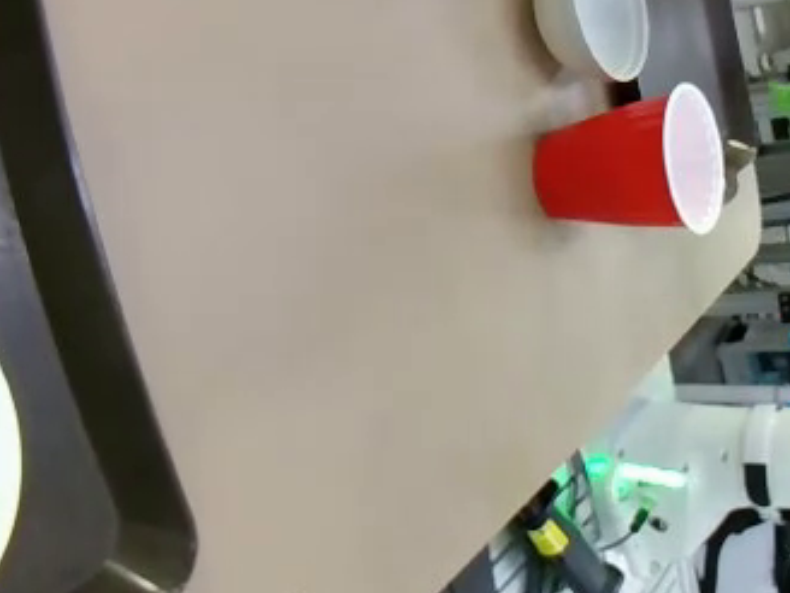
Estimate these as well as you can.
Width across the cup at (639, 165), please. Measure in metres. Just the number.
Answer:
0.078
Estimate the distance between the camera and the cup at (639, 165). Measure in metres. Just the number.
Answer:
0.534
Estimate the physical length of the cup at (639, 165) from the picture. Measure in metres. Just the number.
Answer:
0.128
